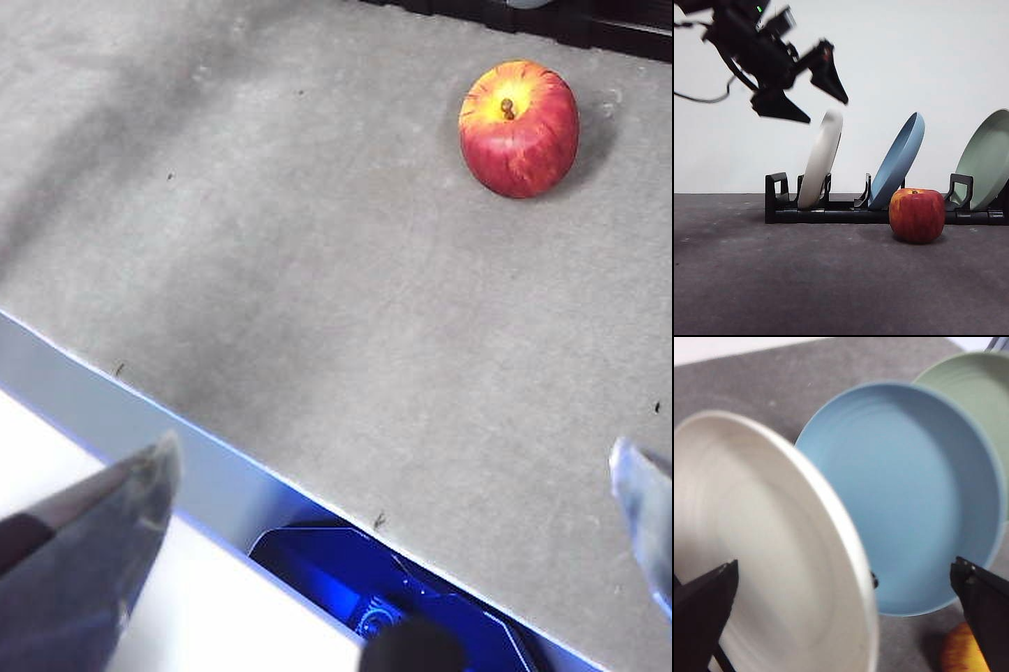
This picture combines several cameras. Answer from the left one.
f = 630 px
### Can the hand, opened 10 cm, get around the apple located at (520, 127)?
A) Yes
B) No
A)

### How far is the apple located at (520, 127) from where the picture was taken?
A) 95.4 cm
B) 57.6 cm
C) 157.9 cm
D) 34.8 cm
D)

